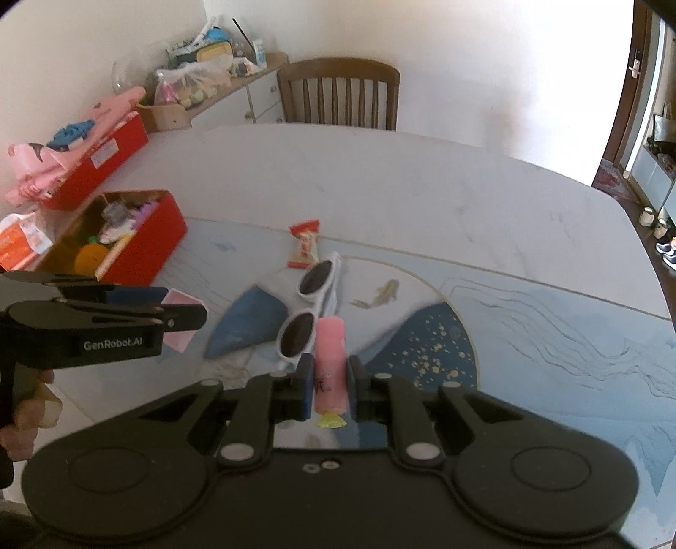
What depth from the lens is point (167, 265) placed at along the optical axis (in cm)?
35.2

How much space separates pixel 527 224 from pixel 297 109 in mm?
1034

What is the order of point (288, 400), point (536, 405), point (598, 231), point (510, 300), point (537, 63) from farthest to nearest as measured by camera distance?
point (537, 63) → point (598, 231) → point (510, 300) → point (536, 405) → point (288, 400)

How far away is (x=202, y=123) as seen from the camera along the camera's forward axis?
0.704m

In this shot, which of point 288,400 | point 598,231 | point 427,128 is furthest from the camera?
point 427,128

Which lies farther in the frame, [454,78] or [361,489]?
[454,78]

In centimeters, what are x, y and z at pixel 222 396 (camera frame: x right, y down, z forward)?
(-3.2, 3.1, 8.4)

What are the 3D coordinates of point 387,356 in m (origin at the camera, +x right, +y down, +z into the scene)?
(0.048, 0.057, 0.261)

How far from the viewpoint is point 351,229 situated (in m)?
0.360

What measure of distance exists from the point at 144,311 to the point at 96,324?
44mm

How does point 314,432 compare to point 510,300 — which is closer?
point 314,432

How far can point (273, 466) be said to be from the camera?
0.053 m

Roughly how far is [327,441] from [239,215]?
30.2 centimetres

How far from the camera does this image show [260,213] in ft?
1.292

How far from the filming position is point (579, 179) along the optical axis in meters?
0.932

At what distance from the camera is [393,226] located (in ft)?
1.175

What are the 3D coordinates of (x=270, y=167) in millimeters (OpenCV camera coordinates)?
(-97, -192, 467)

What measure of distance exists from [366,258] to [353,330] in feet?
0.289

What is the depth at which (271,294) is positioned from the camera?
31.1cm

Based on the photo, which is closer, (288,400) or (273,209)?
(288,400)

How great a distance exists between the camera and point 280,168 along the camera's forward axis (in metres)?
0.462

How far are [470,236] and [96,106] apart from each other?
902 mm

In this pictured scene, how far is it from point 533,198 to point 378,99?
0.799 metres
